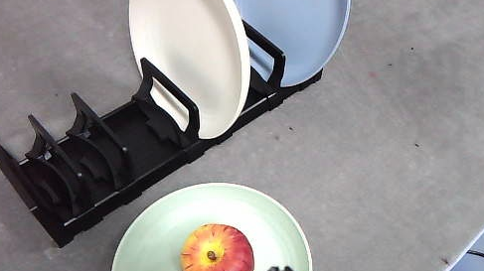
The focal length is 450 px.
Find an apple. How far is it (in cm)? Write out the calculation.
Location: (218, 259)
Endpoints: (181, 261), (253, 261)
Apparent span = 253 − 181 = 72 px
Actual span ≈ 6.9 cm
Distance = focal length × actual span ÷ apparent span = 450 × 6.9 ÷ 72 = 43.1 cm
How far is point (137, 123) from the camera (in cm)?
57.1
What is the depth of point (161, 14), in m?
0.531
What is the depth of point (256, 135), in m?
0.581
